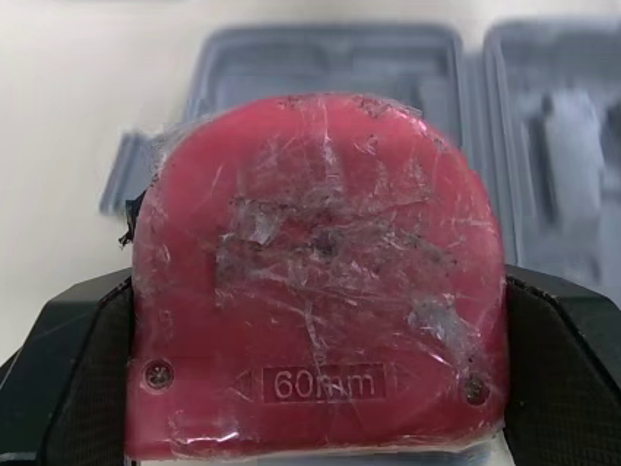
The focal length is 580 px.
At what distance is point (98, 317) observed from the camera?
76mm

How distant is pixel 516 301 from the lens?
90 mm

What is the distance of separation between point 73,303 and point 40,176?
0.711ft

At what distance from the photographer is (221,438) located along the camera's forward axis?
0.258ft

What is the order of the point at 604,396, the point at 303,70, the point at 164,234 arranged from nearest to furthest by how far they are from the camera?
the point at 604,396 < the point at 164,234 < the point at 303,70

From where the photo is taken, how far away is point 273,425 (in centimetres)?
8.0

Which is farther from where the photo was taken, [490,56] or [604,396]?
[490,56]

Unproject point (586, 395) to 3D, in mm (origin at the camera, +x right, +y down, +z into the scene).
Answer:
(33, 19, 70)

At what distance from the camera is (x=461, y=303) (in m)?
0.09

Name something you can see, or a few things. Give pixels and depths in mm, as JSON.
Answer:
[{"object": "tape measure", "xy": [323, 276], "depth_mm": 85}]

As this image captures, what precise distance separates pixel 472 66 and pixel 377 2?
8.7 cm

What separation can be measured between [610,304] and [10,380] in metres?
0.08

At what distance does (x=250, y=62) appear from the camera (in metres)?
0.28

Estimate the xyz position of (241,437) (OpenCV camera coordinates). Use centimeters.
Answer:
(-1.0, 2.9, 7.9)

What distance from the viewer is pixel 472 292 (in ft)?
0.28

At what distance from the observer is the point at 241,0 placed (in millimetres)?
328

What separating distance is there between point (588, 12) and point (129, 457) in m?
0.31

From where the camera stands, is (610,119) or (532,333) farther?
(610,119)
